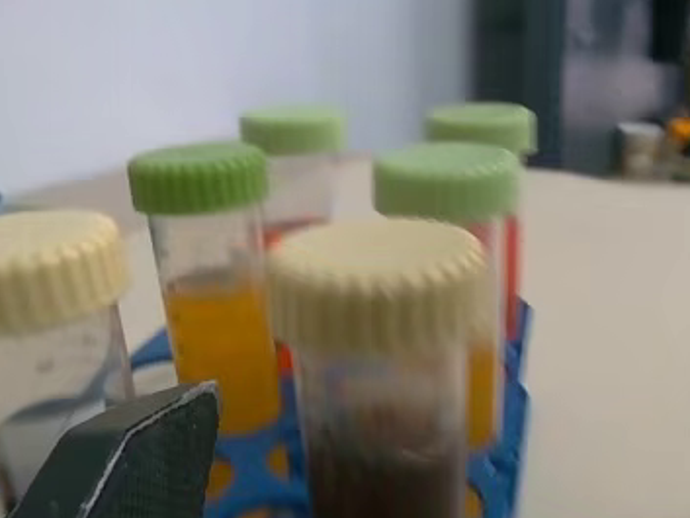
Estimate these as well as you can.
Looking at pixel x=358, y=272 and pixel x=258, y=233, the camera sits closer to pixel x=358, y=272.
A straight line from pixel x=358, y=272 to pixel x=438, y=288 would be 1.3 centimeters long.
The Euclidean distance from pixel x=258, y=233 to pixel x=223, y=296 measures 1.9 centimeters.
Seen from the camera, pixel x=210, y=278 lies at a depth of 21.1 centimeters.
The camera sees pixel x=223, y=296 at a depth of 21.3 centimeters.
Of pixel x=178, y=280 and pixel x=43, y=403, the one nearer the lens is pixel x=43, y=403.
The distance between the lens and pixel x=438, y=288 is 12.1 centimeters.
